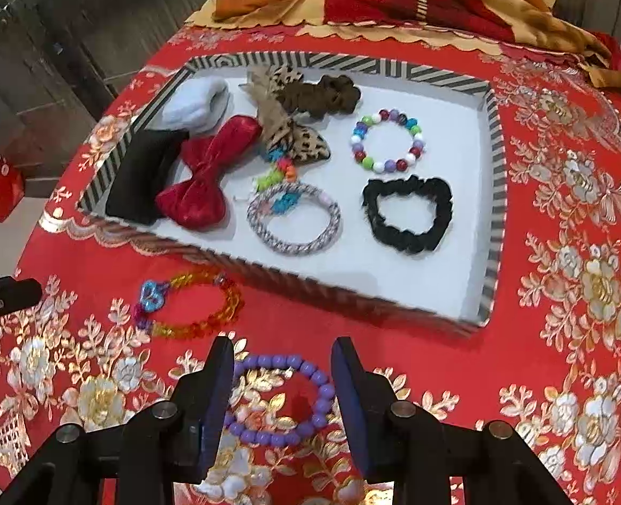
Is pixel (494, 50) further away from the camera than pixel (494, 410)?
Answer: yep
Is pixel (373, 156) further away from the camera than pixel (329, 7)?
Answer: nope
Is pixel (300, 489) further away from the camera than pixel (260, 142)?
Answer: nope
